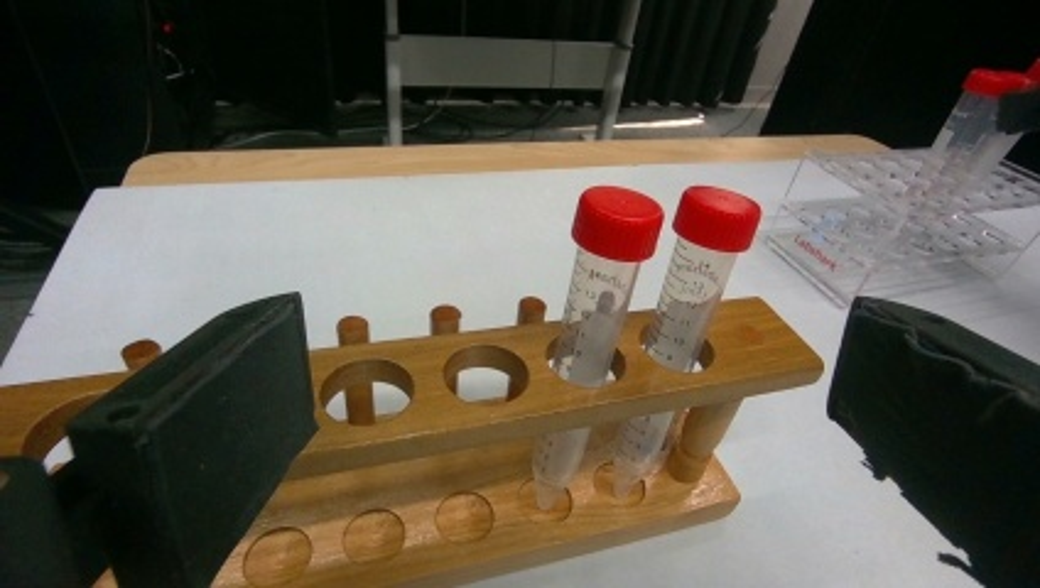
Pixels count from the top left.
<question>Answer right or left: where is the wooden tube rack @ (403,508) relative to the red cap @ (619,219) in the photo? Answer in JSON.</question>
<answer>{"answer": "left"}</answer>
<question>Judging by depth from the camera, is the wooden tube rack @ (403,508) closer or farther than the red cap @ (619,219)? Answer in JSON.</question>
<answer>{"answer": "farther"}</answer>
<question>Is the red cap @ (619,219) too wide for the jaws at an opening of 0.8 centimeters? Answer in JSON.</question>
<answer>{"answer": true}</answer>
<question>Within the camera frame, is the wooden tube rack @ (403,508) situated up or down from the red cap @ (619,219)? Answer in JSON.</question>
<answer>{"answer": "down"}</answer>
